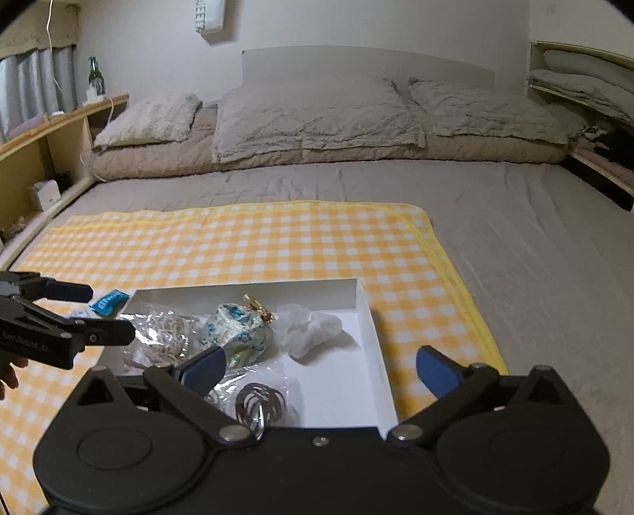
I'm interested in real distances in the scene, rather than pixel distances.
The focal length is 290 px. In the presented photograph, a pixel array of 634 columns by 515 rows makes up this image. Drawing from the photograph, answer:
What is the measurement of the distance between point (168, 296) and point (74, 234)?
503mm

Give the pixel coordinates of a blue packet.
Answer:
(108, 299)

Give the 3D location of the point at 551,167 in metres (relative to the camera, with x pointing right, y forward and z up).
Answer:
(0.965, 0.907, 0.457)

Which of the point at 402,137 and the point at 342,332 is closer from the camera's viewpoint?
the point at 342,332

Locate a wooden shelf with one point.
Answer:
(60, 131)

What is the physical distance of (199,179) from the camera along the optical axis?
2.709 feet

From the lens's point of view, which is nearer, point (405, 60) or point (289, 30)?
point (289, 30)

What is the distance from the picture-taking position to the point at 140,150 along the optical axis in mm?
817

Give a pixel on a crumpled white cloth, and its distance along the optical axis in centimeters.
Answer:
(309,327), 32.8 centimeters

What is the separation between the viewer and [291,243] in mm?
527

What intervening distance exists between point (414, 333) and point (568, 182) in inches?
40.00

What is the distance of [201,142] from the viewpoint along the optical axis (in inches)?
33.57

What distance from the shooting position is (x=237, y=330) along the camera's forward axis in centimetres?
31.3

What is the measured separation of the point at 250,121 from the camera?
2.773ft

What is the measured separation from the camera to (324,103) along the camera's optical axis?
35.07 inches

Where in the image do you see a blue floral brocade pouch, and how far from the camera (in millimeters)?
[238,331], 312 millimeters

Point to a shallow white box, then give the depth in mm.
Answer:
[373, 329], 307 mm

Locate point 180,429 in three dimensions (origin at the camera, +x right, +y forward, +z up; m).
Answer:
(-0.031, 0.052, -0.033)

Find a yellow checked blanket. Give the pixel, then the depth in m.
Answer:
[258,242], 0.531 m

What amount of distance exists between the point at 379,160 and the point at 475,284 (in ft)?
1.965

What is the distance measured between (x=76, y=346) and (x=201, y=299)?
238mm

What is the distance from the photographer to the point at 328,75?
1.006 m

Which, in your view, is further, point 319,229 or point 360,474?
point 319,229
